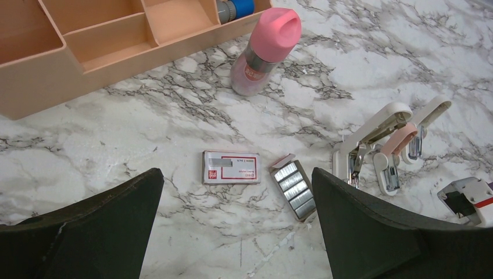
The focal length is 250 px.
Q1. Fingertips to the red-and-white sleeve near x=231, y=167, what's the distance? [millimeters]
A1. Approximately 150 mm

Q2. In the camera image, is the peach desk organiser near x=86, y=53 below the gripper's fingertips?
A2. Nope

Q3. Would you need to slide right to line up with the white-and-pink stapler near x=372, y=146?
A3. Yep

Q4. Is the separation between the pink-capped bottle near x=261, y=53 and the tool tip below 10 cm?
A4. Nope

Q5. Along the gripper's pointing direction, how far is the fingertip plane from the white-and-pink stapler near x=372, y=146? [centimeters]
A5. Approximately 12.3 cm

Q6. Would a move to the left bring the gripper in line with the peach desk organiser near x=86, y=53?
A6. Yep

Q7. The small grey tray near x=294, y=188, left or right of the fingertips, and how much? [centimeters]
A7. Right 6.7 cm

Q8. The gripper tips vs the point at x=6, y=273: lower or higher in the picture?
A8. Higher

